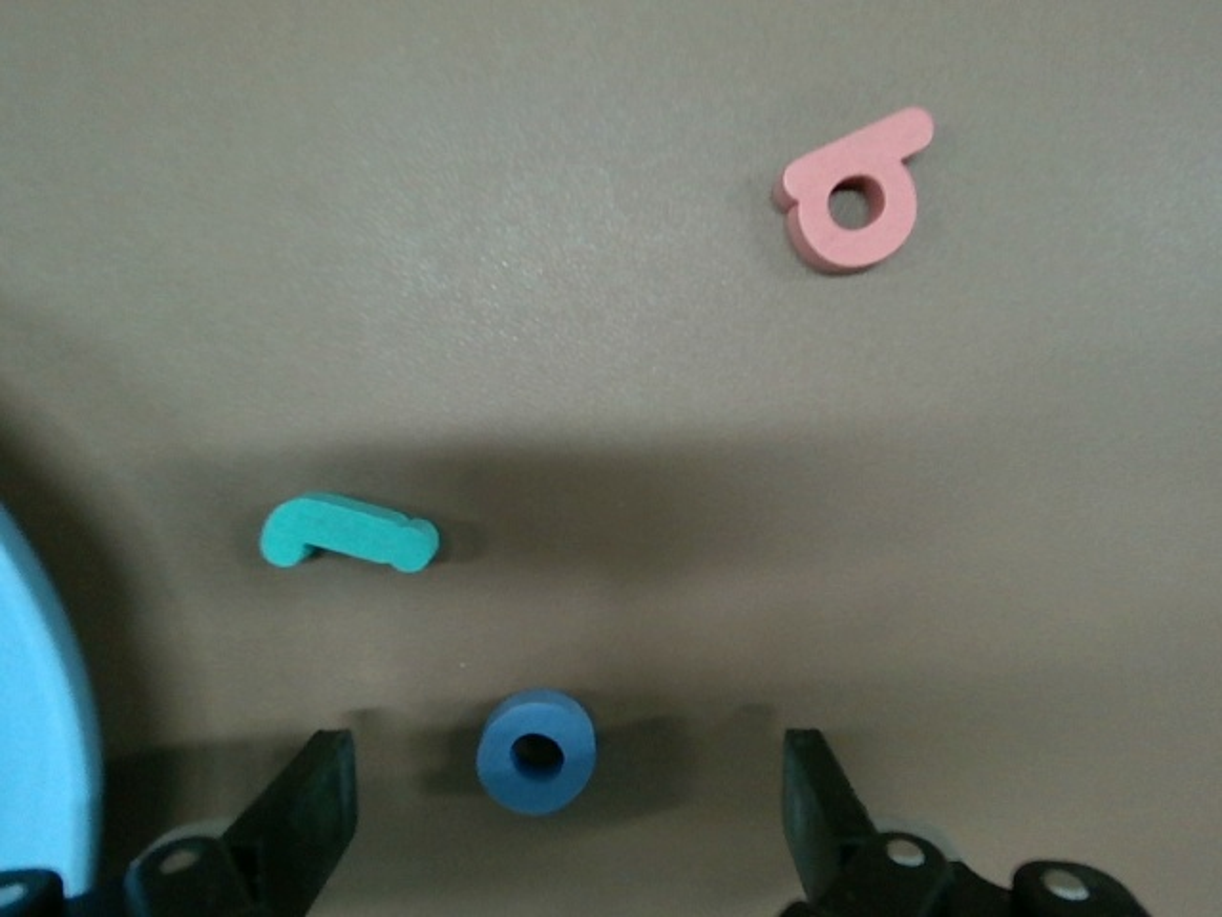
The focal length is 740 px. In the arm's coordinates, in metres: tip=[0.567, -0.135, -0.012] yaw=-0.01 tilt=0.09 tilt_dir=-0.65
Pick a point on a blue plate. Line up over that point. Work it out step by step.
Blue plate: pixel (39, 747)
Going straight down, the gripper lands at: (570, 746)
Error right in the image ≈ -0.094 m
Error up in the image ≈ 0.018 m
Image right, in the arm's axes = (cos(yaw), sin(yaw)) = (cos(-0.01), sin(-0.01)) = (1.000, -0.010)
Image up, in the arm's axes = (-sin(yaw), cos(yaw)) = (0.010, 1.000)
Move = error right × image right + error up × image up = -0.094 × (1.000, -0.010) + 0.018 × (0.010, 1.000) = (-0.094, 0.019) m
Target = tip + move = (0.567, -0.135) + (-0.094, 0.019) = (0.473, -0.116) m
Distance to move = √((-0.094)² + 0.019²) = 0.096 m
Lined up to begin with (within 0.02 m)? 0.096 ≥ 0.02, so no
